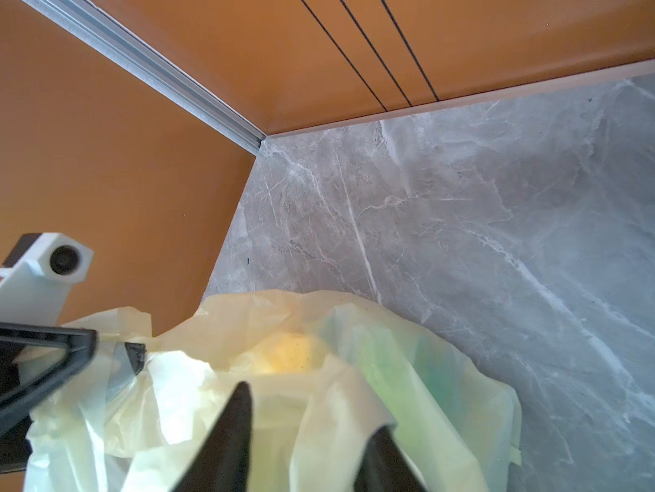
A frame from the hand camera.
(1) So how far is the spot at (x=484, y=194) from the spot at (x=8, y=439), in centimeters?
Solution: My estimate is 36.7 cm.
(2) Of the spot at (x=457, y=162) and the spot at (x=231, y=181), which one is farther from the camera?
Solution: The spot at (x=231, y=181) is the more distant one.
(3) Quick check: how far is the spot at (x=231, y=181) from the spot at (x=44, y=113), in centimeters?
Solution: Best guess: 31.8 cm.
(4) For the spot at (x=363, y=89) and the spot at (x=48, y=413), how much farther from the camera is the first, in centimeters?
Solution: My estimate is 21.9 cm.
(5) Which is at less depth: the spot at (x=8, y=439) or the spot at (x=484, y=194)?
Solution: The spot at (x=8, y=439) is in front.
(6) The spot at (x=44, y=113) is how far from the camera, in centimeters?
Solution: Around 38.5 cm.
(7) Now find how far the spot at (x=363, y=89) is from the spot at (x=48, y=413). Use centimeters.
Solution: The distance is about 41.7 cm.
